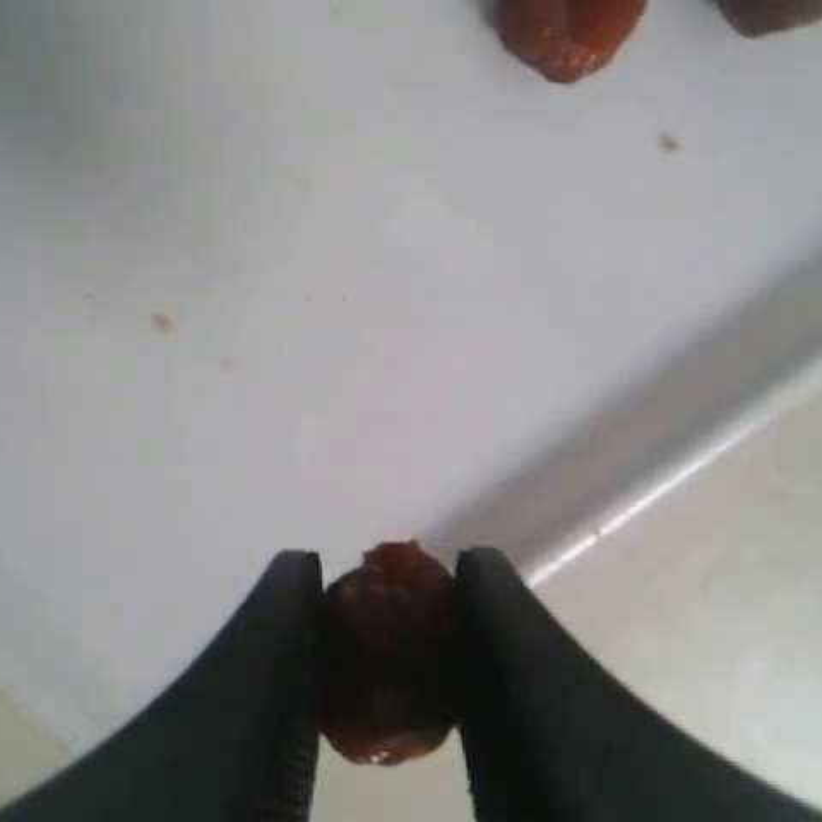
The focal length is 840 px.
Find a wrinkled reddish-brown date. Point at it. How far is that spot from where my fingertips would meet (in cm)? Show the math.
Where the fingertips would meet: pixel (391, 614), depth ~ 12.0 cm
Wrinkled reddish-brown date: pixel (386, 620), depth ~ 10.1 cm
Forward = object depth - fingertip depth = 10.1 - 12.0 = -1.9 cm
Right of the fingertips ~ -0.1 cm
Down from the fingertips ~ -0.5 cm
Total distance = sqrt(forward**2 + right**2 + down**2) = sqrt((-1.9)**2 + (-0.1)**2 + (-0.5)**2) = 2.0 cm
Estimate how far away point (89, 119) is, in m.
0.153
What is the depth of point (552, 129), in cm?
16.0
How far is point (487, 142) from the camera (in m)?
0.159
